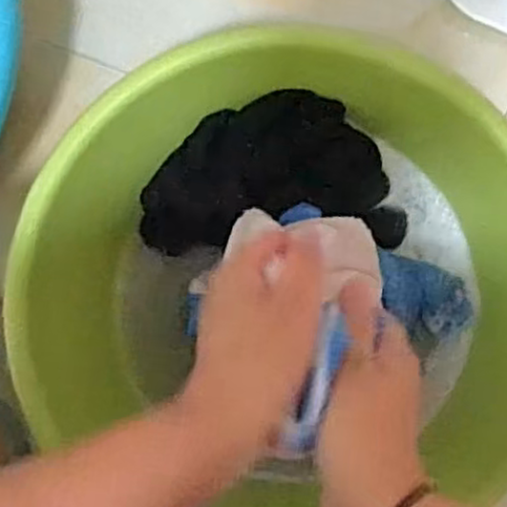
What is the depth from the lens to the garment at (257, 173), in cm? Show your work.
Edges: (138, 223), (405, 214)
True span across the line of sight ≈ 25.9 cm
Span in pixels = sqrt((405 - 138)^2 + (223 - 214)^2) = 267 px
Focal length ≈ 720 px
Depth = focal length * true span / span in pixels = 720 * 25.9 / 267 = 69.8 cm
